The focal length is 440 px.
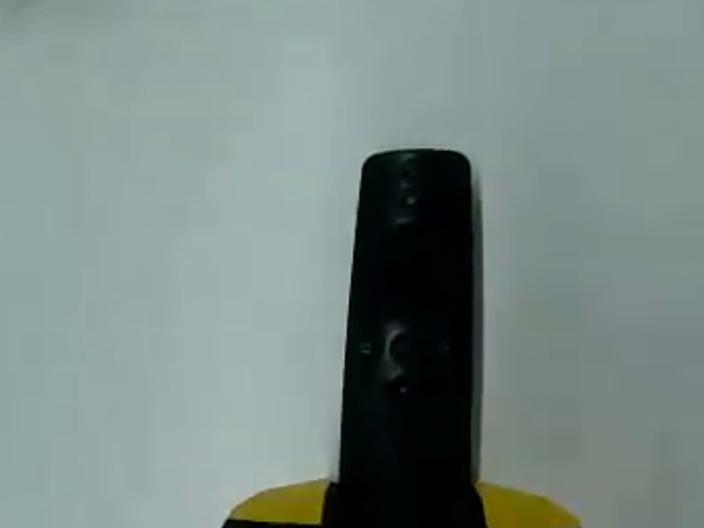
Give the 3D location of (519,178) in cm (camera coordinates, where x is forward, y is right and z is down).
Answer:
(15.4, 6.3, -3.3)

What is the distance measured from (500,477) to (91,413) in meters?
0.159

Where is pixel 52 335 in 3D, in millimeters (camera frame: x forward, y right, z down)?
(165, -139, 32)

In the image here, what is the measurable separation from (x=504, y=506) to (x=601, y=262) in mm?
96

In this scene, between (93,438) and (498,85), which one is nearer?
(93,438)

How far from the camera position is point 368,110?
6.84 inches

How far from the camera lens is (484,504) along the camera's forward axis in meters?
0.090

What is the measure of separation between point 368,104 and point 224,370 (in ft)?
0.393

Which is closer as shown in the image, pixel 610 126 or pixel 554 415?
pixel 554 415

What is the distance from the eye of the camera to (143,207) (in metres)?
0.176

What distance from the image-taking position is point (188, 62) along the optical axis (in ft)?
0.662

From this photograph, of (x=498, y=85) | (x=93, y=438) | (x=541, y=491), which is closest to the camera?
(x=541, y=491)

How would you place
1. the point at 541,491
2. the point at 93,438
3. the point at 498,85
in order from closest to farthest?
the point at 541,491 → the point at 93,438 → the point at 498,85

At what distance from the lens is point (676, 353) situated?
124 millimetres

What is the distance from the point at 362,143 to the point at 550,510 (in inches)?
5.62

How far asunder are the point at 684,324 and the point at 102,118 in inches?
11.41

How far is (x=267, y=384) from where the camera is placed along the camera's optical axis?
144mm

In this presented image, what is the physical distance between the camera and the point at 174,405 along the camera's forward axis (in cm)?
14.7

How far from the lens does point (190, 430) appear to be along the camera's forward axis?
0.470 ft

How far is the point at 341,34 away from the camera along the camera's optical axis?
19.2 centimetres

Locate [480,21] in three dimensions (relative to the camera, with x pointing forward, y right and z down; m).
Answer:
(0.184, 0.060, -0.120)

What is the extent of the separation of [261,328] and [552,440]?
10.7 cm

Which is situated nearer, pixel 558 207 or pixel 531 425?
pixel 531 425
